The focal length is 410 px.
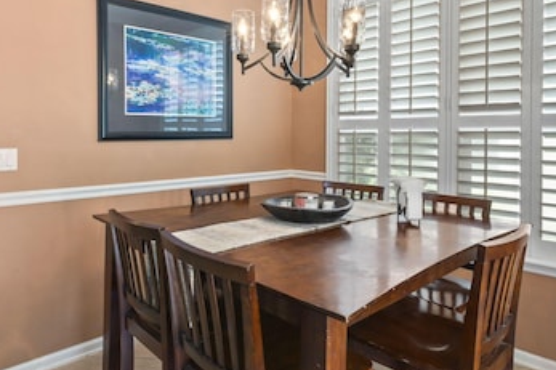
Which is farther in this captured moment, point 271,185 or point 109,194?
point 271,185

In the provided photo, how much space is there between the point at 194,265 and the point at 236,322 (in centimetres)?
19

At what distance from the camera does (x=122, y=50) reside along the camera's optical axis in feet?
8.07

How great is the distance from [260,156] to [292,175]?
0.41 m

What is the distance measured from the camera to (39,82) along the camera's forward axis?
2.15m

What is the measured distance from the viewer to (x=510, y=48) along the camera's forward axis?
7.77ft

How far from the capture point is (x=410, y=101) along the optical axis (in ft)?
9.31

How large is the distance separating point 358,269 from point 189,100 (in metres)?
2.01

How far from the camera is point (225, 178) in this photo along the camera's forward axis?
318cm

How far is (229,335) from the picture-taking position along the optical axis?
3.84ft

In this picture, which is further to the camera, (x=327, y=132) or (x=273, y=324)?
(x=327, y=132)

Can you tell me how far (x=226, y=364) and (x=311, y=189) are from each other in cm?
248

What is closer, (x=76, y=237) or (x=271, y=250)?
(x=271, y=250)

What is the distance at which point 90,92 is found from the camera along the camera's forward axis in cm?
238

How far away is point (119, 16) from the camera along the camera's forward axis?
2411 millimetres

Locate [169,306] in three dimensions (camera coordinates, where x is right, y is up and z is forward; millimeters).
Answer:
(-357, -382, 1380)

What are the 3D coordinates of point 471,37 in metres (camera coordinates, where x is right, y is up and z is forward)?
(1.20, 0.93, 2.50)

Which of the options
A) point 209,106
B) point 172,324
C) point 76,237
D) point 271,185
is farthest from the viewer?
point 271,185

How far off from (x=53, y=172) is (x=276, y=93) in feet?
6.25

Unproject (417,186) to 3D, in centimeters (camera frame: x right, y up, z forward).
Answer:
(63, 1, 191)

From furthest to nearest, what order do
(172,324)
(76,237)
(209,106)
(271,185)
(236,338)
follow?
(271,185) > (209,106) > (76,237) > (172,324) > (236,338)

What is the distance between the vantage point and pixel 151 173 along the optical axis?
2.74m

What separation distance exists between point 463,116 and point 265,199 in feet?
4.47
